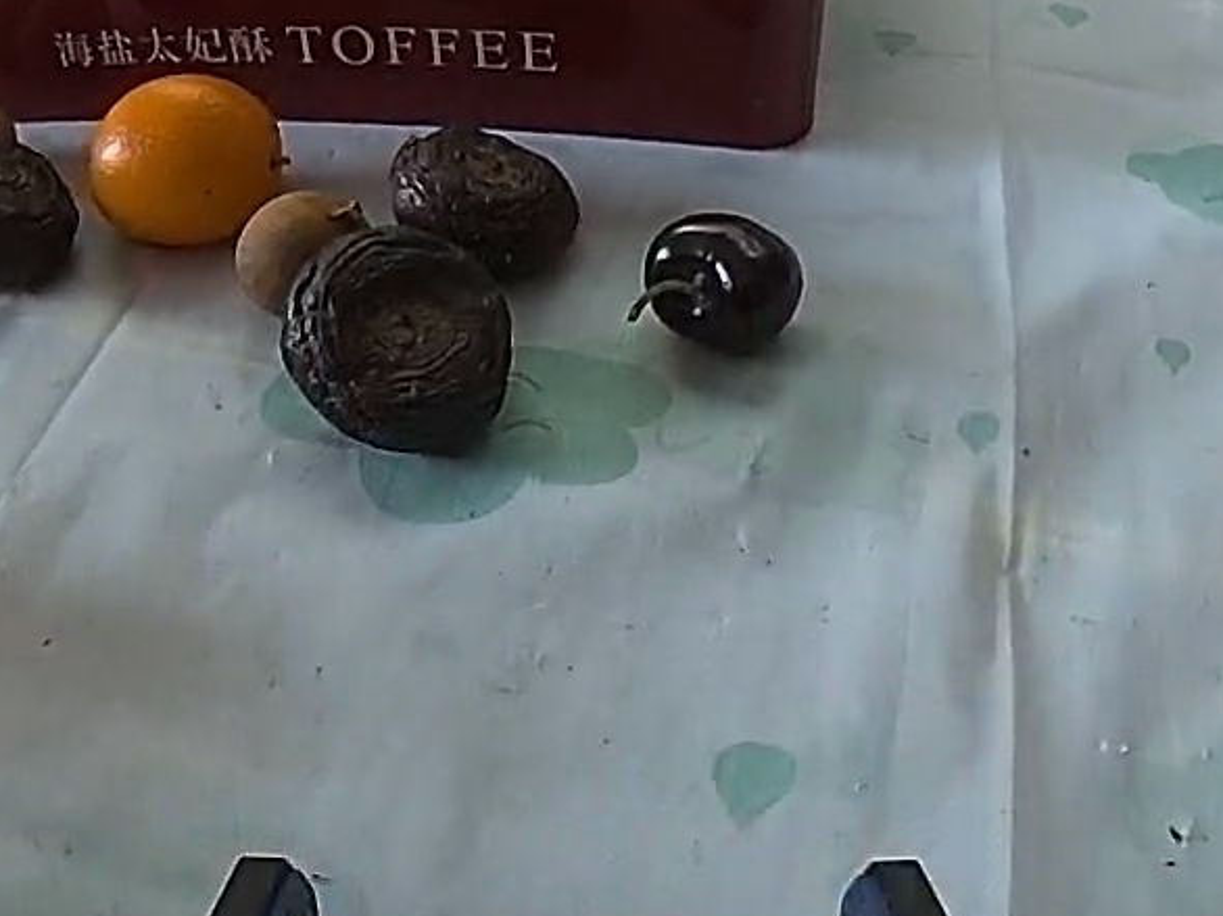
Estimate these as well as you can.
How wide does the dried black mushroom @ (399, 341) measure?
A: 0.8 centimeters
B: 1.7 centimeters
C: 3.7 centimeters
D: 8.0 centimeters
C
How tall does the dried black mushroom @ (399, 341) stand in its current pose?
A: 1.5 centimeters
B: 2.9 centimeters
B
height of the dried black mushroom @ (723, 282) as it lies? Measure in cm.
2.0 centimeters.
